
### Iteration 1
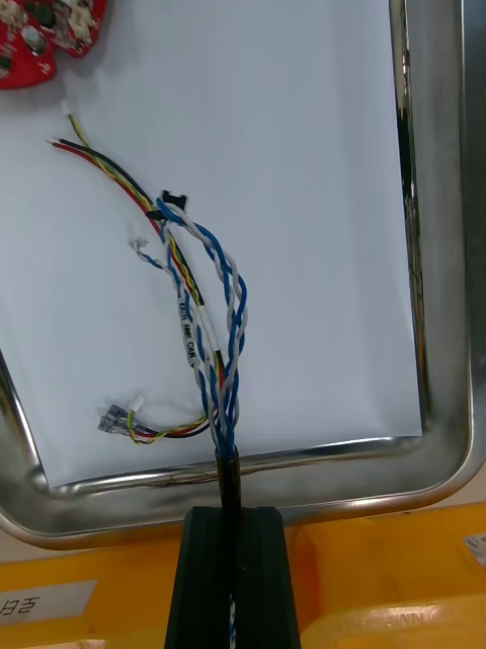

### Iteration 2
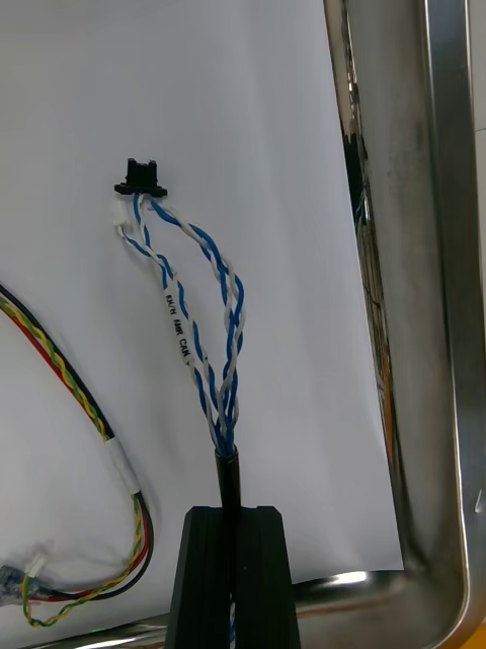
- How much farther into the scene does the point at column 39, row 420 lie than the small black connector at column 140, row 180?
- 21 mm.
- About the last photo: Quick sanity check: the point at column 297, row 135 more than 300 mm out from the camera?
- No.
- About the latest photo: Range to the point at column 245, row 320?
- 142 mm.
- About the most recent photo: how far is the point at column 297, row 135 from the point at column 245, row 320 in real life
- 63 mm.
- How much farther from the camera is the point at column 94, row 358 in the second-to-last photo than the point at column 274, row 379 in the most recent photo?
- 61 mm.
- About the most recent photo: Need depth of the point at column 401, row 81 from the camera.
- 105 mm.
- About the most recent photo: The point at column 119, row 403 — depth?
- 147 mm.
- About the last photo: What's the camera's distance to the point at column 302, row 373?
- 149 mm.
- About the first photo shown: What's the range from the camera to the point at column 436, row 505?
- 233 mm.
